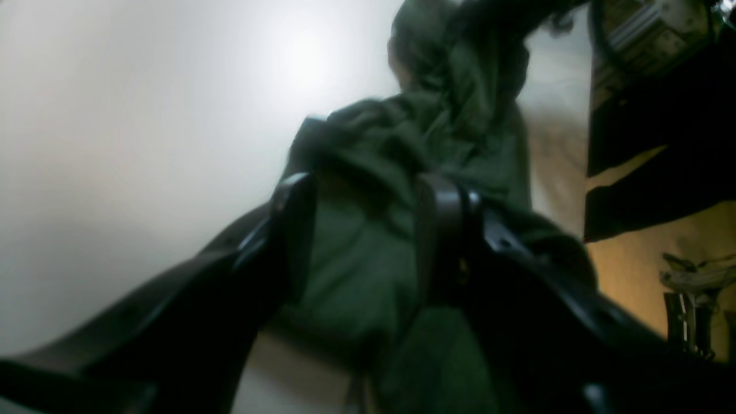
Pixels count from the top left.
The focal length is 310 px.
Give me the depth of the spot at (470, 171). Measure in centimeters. 28.7 cm
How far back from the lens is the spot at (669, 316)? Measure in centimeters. 164.7 cm
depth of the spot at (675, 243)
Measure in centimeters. 190.1 cm
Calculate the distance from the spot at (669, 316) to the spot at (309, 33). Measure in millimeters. 2248 mm
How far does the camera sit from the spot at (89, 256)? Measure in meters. 0.177 m
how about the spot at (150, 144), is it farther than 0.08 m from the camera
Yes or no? yes
